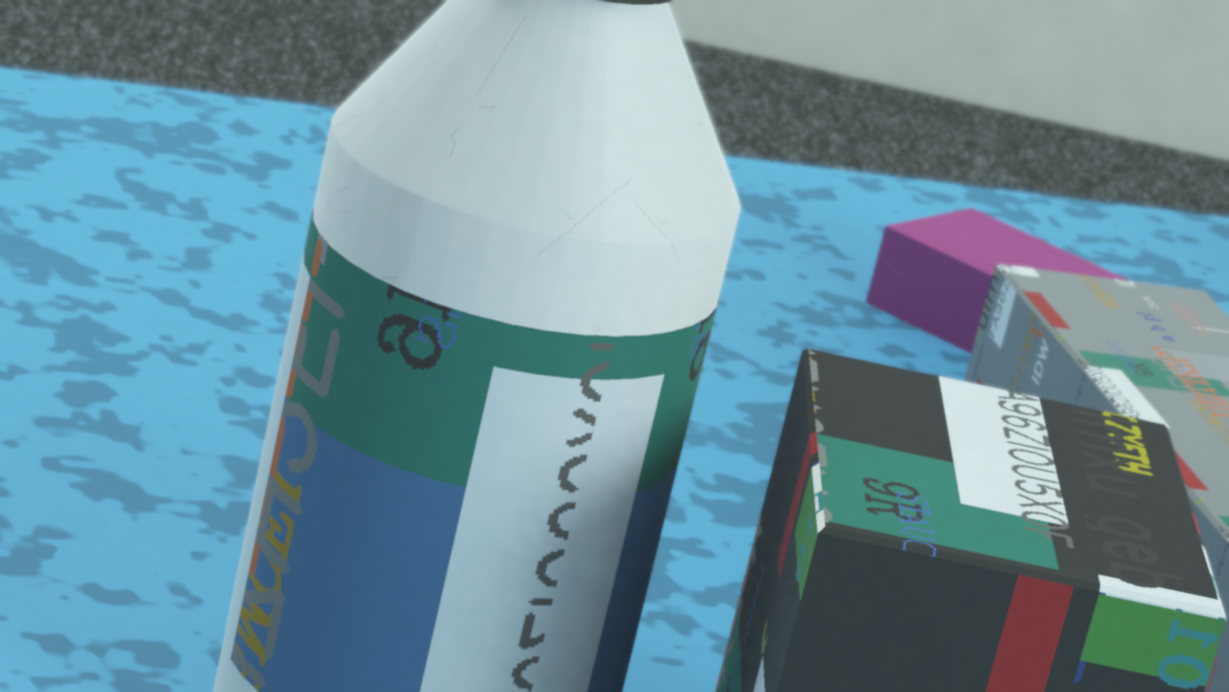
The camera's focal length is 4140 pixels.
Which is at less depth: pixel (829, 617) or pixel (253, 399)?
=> pixel (829, 617)
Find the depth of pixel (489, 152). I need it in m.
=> 0.573
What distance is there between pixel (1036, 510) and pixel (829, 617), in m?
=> 0.038
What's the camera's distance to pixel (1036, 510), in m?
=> 0.577
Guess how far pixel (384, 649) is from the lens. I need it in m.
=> 0.594
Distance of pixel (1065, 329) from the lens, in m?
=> 0.777
